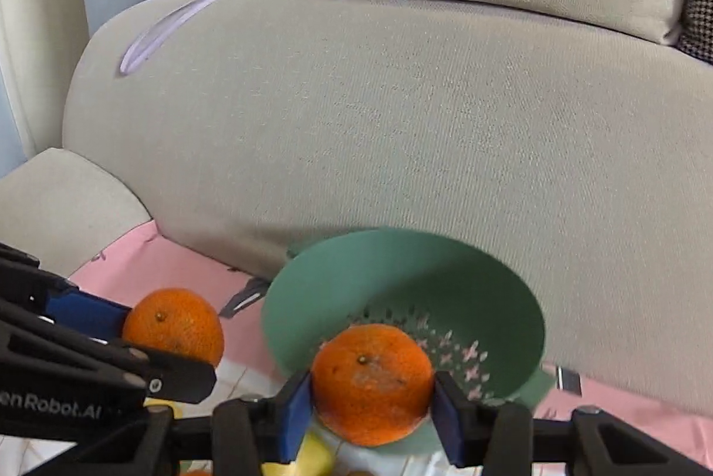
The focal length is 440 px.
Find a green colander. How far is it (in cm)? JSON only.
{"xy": [472, 315], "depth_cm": 35.9}
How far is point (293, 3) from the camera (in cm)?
37.6
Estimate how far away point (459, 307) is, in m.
0.37
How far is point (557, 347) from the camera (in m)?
0.37
